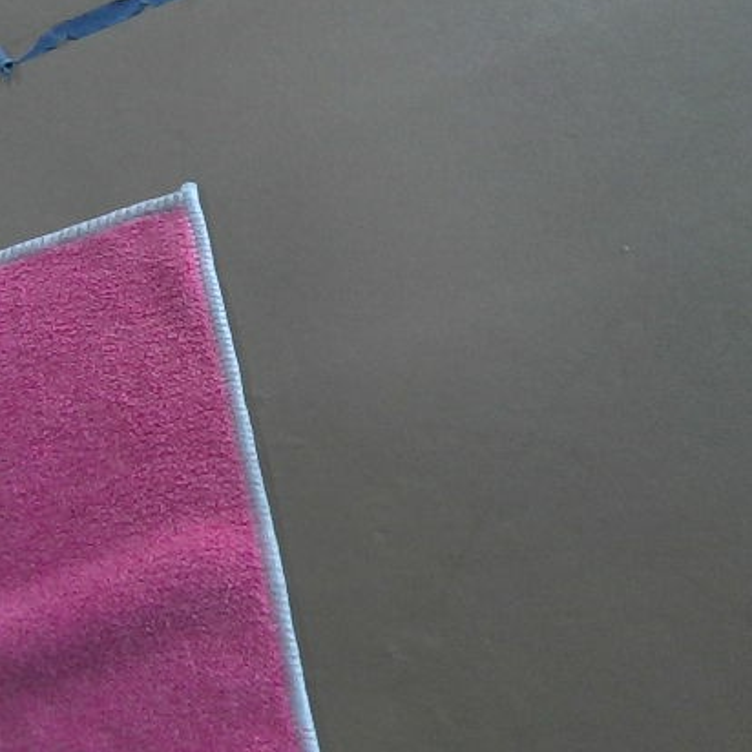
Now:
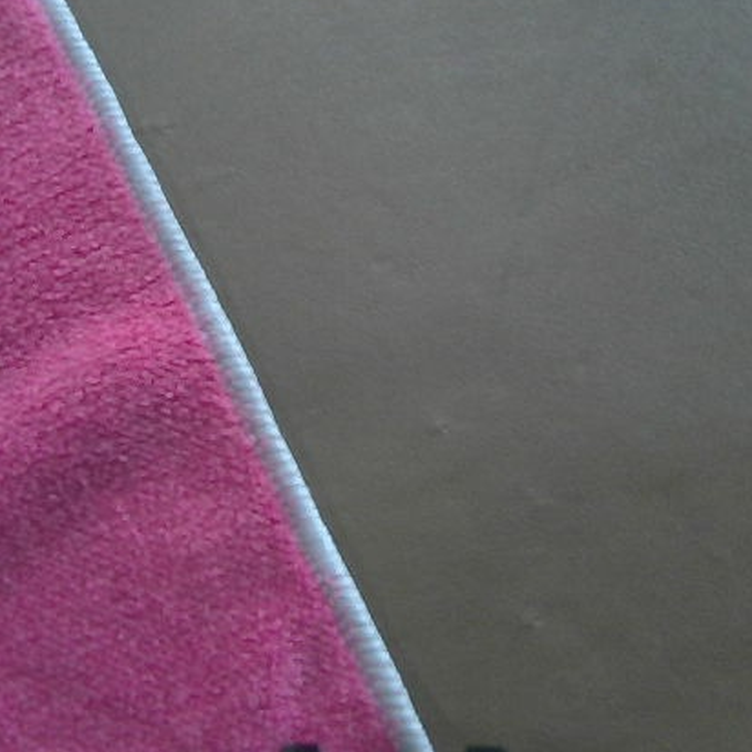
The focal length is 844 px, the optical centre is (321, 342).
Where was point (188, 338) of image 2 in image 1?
[250, 551]
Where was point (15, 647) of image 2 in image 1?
[107, 712]
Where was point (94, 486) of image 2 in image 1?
[173, 628]
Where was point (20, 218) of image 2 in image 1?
[163, 439]
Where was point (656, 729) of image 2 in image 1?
out of view
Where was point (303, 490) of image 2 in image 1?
[299, 669]
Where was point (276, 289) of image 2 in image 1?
[311, 531]
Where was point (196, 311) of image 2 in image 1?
[258, 533]
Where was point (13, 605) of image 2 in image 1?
[111, 686]
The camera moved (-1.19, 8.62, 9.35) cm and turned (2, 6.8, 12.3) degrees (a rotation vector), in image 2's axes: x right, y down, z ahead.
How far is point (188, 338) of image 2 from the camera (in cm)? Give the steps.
In image 1: (250, 551)
Lens distortion: small
With the camera's turn undone = (250, 551) rotated by (-2, -6.8, -12.3) degrees = (198, 607)
Disparity in y = 607 - 338 = 269 px
Pixels from centre = 607 - 342 = 265 px
Depth = (focal length × move down - pixels from centre × move ahead) / disparity = (844 × 8.62 - 265 × 9.35) / 269 = (7275.28 - 2477.75) / 269 = 4797.53 / 269 = 17.8 cm
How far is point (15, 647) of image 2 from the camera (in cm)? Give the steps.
In image 1: (107, 712)
Lens distortion: small
With the camera's turn undone = (107, 712) rotated by (-2, -6.8, -12.3) degrees = (85, 811)
Disparity in y = 811 - 647 = 164 px
Pixels from centre = 811 - 342 = 469 px
Depth = (focal length × move down - pixels from centre × move ahead) / disparity = (844 × 8.62 - 469 × 9.35) / 164 = (7275.28 - 4385.15) / 164 = 2890.13 / 164 = 17.6 cm
